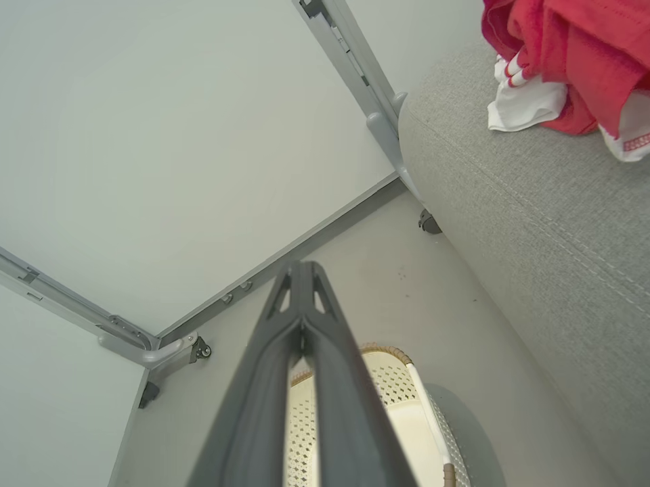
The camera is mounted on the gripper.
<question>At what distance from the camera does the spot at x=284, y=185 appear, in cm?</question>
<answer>Approximately 82.7cm.</answer>
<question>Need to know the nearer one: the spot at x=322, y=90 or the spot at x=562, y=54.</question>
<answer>The spot at x=562, y=54.</answer>
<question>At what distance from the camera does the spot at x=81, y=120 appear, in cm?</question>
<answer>Approximately 65.8cm.</answer>
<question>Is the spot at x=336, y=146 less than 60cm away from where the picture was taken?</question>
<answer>No.</answer>
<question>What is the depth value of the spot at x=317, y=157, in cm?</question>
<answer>Approximately 80.1cm.</answer>
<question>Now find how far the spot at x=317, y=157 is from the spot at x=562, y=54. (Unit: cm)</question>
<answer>Approximately 62.0cm.</answer>
